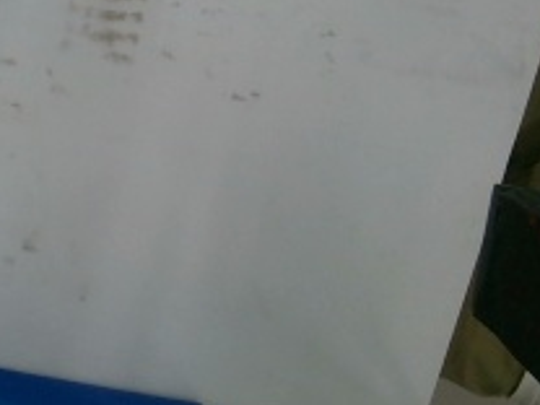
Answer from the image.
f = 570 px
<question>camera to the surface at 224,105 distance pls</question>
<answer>12.3 inches from the camera.</answer>
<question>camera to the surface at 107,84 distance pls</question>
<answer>11.6 inches from the camera.</answer>
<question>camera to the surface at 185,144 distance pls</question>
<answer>12.3 inches from the camera.</answer>
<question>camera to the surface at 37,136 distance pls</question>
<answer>11.5 inches from the camera.</answer>
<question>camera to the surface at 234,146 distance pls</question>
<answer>12.5 inches from the camera.</answer>
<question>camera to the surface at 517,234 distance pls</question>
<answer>3.7 inches from the camera.</answer>
